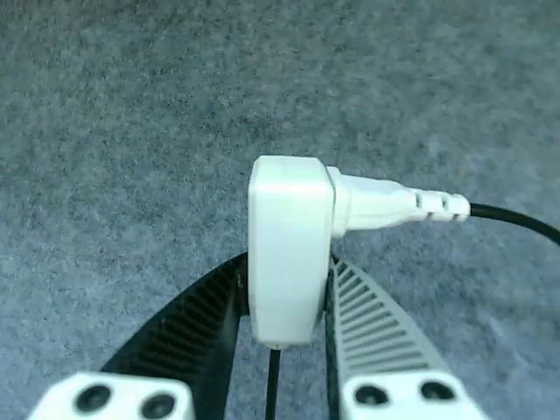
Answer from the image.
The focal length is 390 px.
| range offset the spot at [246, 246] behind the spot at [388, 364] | 101mm |
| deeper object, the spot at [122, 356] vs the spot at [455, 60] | the spot at [455, 60] |
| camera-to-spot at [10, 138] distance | 232mm |
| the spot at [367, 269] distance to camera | 163mm |
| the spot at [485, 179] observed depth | 151mm |
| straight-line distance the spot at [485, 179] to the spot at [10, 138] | 251mm |
